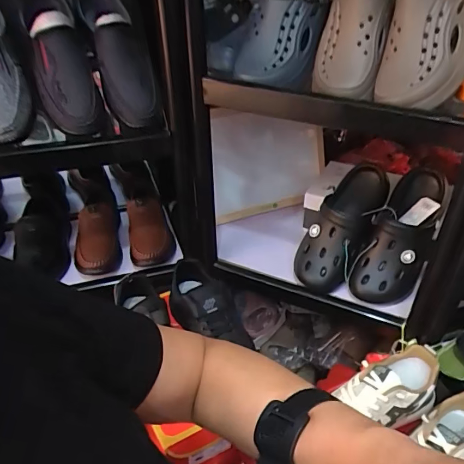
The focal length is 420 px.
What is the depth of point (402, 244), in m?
0.744
